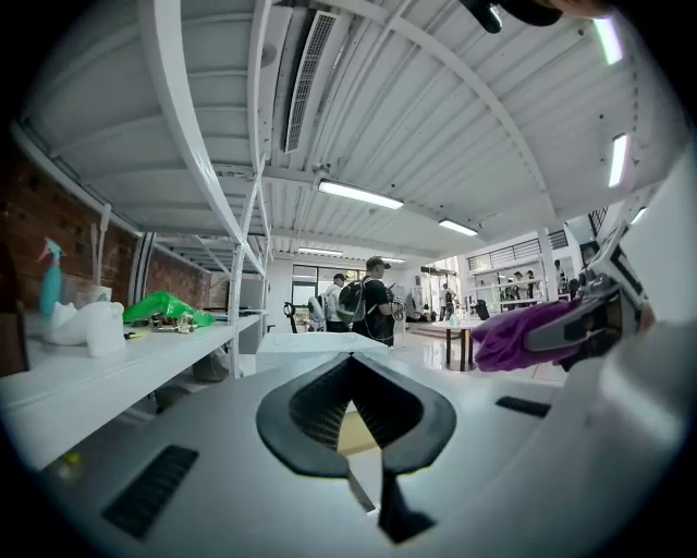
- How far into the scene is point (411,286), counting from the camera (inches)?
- 205in
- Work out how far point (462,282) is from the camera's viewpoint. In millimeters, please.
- 4359mm
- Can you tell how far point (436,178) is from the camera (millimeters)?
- 2076mm
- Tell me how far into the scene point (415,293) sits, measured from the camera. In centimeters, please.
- 510cm
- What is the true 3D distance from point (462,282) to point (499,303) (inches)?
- 48in
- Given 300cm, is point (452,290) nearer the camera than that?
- nope
